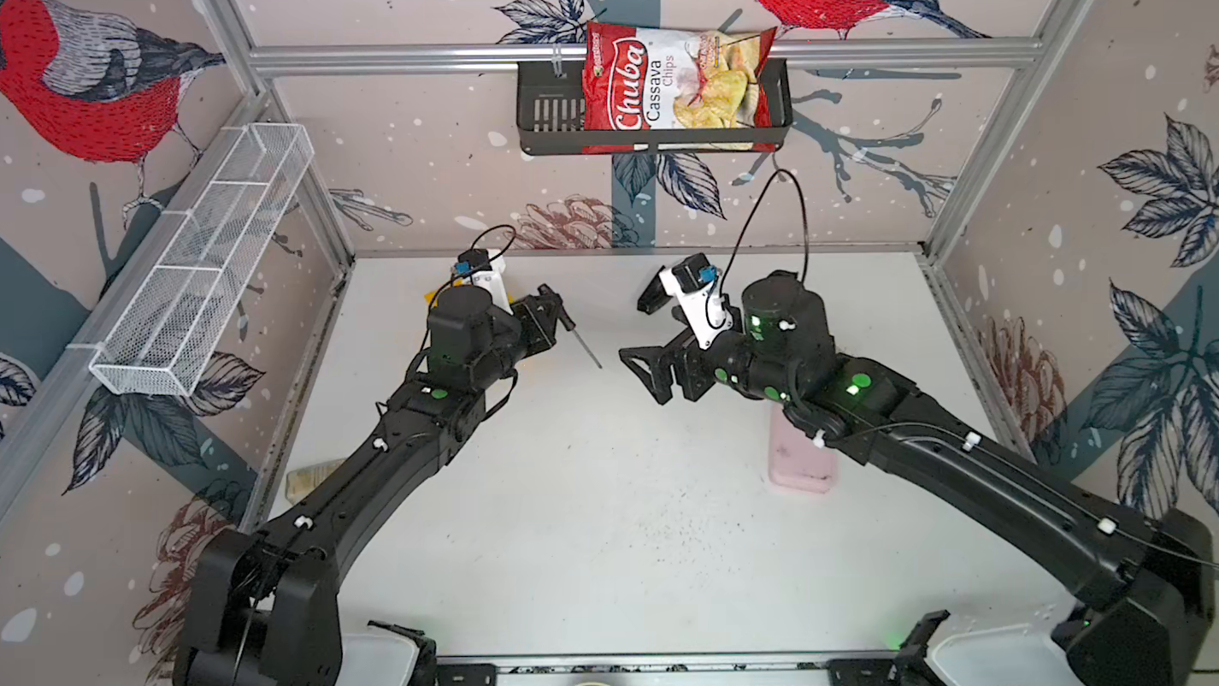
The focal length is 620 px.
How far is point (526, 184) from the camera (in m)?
1.149
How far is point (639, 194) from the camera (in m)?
1.188
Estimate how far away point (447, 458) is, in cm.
59.8
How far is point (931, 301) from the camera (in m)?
1.167
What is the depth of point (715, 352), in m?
0.637
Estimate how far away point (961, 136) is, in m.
1.081
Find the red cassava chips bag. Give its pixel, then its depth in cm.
(682, 79), 88.5 cm
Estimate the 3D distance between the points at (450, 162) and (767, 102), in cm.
56.0
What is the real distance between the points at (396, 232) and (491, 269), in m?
0.569
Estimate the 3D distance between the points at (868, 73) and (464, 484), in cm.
89.5
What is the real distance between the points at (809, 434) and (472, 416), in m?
0.327
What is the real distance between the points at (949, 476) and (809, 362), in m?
0.138
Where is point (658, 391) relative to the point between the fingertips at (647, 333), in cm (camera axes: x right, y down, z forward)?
0.6, 5.7, -8.5
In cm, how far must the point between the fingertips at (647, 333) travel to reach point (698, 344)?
10.7
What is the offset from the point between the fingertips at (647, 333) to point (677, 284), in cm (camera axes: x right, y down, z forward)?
2.4, -5.4, -9.8
